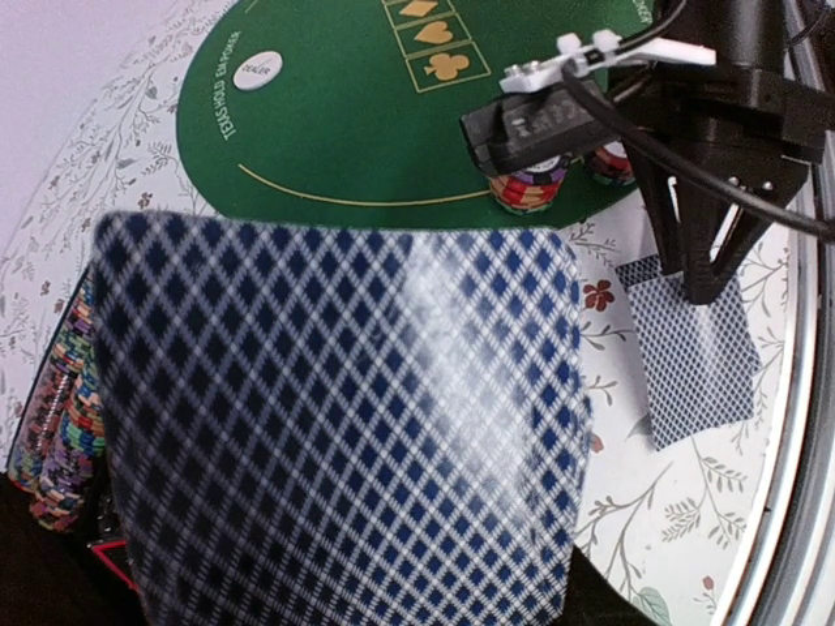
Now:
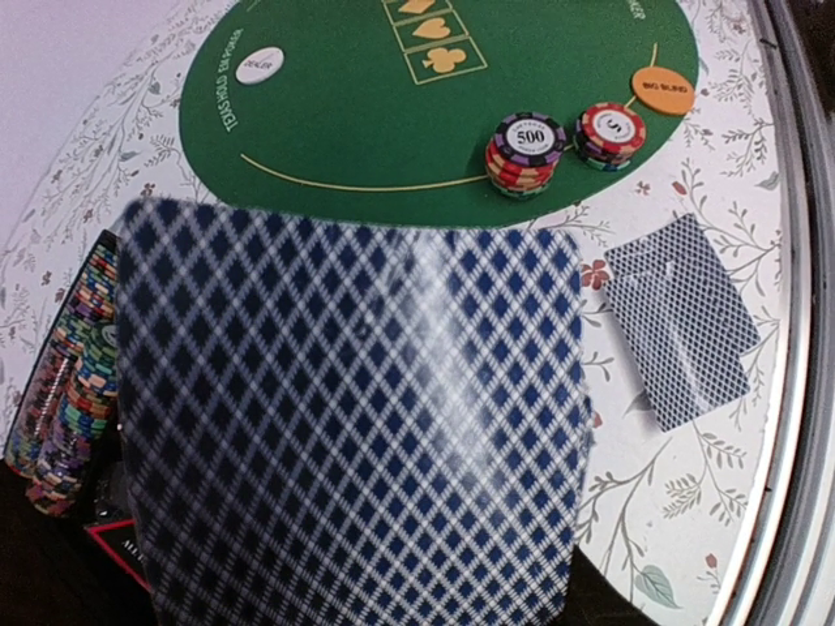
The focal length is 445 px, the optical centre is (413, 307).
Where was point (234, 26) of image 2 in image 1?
[231, 28]
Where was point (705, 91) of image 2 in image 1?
hidden
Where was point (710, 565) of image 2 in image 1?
[707, 587]
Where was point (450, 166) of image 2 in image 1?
[452, 180]
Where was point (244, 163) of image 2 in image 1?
[242, 174]
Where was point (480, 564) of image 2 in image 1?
moved
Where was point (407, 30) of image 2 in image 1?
[409, 34]
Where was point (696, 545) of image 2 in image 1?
[693, 568]
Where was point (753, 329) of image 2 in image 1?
[758, 351]
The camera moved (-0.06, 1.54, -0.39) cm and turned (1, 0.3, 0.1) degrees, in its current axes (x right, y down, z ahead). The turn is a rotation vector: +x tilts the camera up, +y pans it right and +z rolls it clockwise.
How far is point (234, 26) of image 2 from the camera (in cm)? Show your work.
In image 1: (231, 28)
Lens distortion: too large to triangulate
Estimated depth ≈ 38.9 cm
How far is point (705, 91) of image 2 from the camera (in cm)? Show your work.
In image 1: hidden, so can't triangulate
Estimated depth ≈ 25.7 cm
